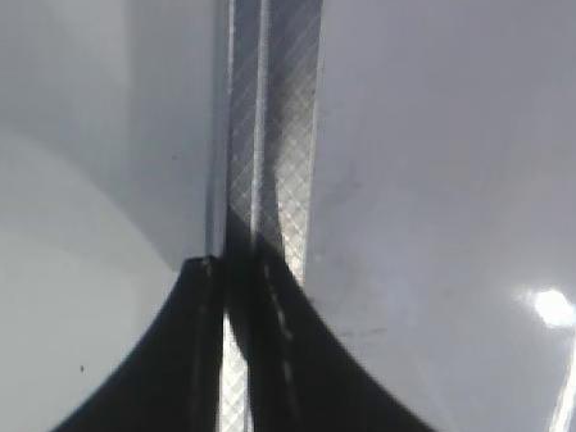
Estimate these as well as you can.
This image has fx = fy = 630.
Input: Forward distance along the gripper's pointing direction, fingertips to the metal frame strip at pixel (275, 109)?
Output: The metal frame strip at pixel (275, 109): 15 mm.
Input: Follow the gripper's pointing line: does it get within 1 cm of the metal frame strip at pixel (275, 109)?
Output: nope
